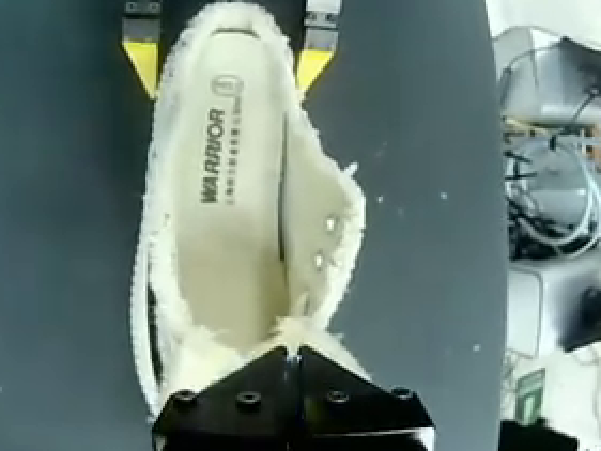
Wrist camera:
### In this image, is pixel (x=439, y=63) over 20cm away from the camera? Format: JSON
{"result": true}

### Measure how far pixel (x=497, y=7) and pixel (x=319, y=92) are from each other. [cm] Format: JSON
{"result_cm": 126.3}

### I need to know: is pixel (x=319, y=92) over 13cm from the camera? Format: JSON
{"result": true}

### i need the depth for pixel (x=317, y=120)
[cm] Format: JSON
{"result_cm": 28.4}

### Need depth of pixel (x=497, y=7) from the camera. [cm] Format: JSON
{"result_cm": 121.2}

